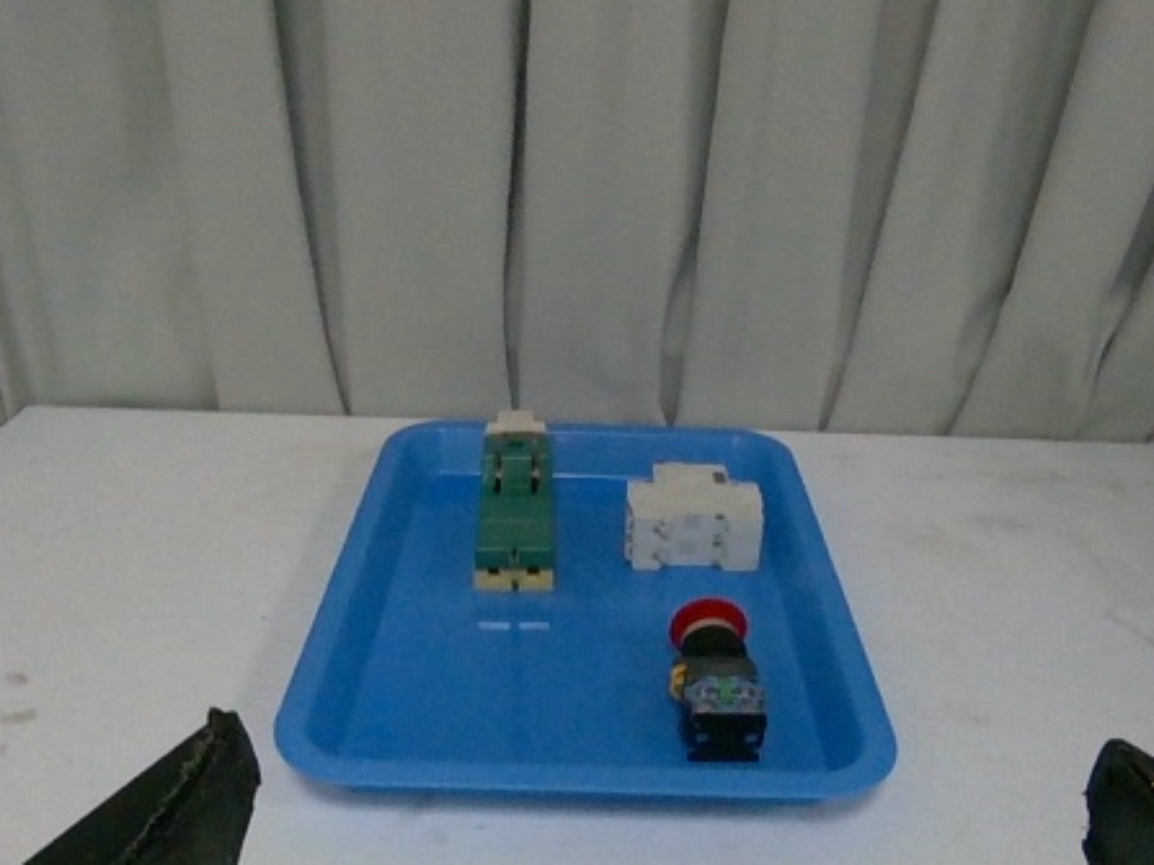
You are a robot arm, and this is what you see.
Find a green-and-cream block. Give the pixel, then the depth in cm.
[515, 512], 59 cm
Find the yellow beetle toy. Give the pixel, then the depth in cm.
I can't spot any yellow beetle toy.
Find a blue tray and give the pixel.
[411, 657]
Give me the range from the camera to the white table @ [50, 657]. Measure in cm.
52 cm
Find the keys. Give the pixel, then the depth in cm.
The camera can't see the keys from here.
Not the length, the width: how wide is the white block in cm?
8 cm
